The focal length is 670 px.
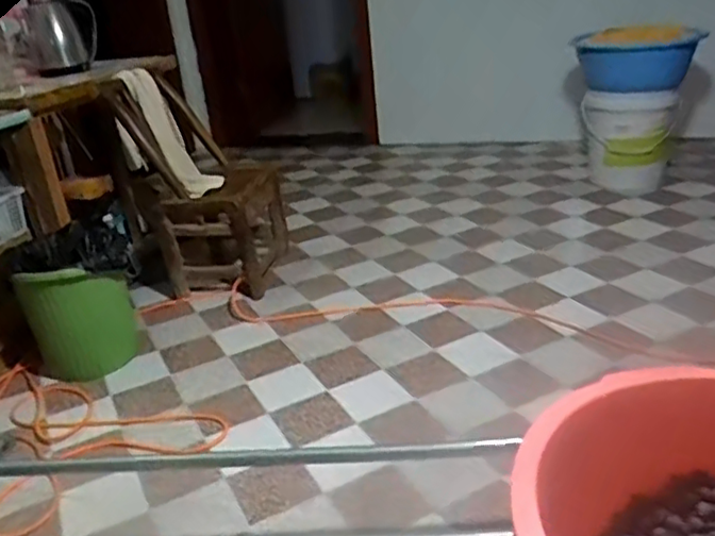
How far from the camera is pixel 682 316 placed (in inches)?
59.67

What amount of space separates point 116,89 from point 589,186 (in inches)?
61.02

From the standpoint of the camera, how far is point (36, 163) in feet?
5.122

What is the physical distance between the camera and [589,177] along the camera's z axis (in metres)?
2.270

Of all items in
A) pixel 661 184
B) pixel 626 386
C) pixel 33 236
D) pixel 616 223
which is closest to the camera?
pixel 626 386

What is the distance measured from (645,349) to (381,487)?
2.372ft

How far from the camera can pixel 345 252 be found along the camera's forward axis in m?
2.059

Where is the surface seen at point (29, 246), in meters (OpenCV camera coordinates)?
(-0.769, -0.051, 1.560)

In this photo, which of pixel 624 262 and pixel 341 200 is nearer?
pixel 624 262

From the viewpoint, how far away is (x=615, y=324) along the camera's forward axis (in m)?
1.545

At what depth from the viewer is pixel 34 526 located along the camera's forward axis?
1.180m

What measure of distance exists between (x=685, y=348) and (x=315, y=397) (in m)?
0.813

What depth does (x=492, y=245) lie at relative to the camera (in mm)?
2009

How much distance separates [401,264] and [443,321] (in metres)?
0.523

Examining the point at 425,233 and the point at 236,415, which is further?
the point at 425,233

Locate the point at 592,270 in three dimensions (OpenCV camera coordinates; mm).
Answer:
(624, 7, 1772)

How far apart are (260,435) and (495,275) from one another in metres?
0.797

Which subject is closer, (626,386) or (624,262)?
(626,386)

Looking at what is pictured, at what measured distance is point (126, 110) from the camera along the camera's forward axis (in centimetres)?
163.4

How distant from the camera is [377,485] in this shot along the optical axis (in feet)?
3.717

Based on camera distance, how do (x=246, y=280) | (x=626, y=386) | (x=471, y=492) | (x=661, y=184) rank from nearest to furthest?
(x=626, y=386)
(x=471, y=492)
(x=246, y=280)
(x=661, y=184)

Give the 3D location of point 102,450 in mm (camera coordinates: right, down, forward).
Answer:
(-502, 359, 1312)
